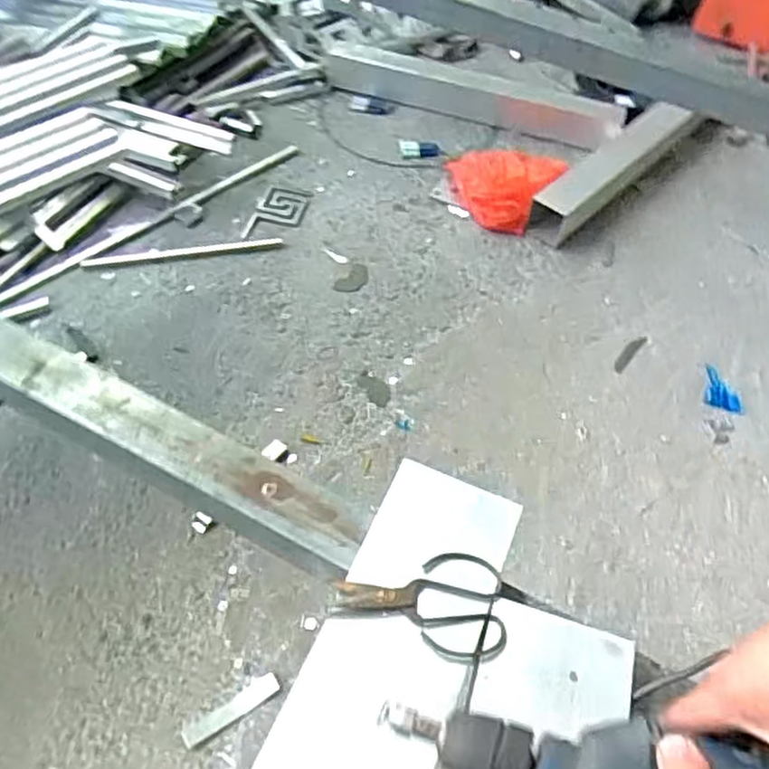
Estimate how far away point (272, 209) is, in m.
1.83
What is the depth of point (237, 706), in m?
1.10
